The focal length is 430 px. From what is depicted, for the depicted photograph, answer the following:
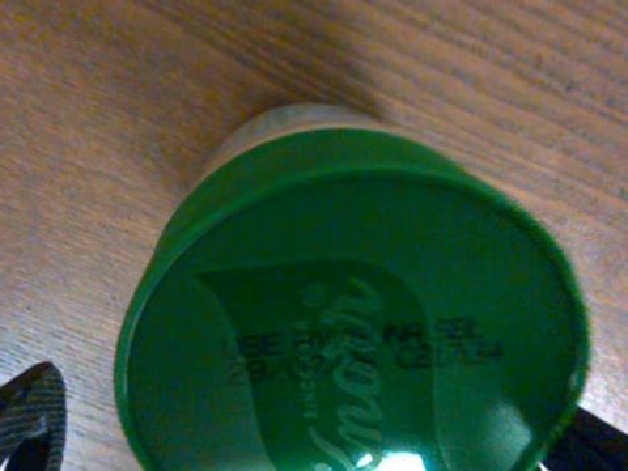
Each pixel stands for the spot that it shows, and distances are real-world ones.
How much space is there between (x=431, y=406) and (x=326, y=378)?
0.057 feet

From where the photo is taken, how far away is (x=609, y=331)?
165 mm

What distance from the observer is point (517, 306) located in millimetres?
63

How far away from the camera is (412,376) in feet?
0.215

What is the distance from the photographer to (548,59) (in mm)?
126

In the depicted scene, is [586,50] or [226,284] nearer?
[226,284]

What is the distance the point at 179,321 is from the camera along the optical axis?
0.203ft

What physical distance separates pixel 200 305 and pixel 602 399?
0.186 m

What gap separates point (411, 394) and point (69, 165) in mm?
115

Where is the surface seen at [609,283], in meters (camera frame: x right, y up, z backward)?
(0.106, -0.017, -0.157)

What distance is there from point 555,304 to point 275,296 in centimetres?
4.1

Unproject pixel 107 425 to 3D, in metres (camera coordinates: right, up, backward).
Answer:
(-0.080, -0.074, -0.161)

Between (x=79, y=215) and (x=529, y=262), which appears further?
(x=79, y=215)

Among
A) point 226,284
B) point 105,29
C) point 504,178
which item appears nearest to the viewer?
point 226,284

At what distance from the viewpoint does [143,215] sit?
13.2 centimetres

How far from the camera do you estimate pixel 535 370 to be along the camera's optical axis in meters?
0.067

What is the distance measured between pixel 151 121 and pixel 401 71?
0.074 metres

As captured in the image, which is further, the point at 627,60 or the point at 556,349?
the point at 627,60

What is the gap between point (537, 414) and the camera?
0.070 m

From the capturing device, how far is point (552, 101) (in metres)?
0.131

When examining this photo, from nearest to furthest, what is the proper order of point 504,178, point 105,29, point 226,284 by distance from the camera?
point 226,284
point 105,29
point 504,178

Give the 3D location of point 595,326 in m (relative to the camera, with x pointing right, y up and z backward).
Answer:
(0.106, -0.034, -0.163)

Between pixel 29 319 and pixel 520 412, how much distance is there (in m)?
0.150
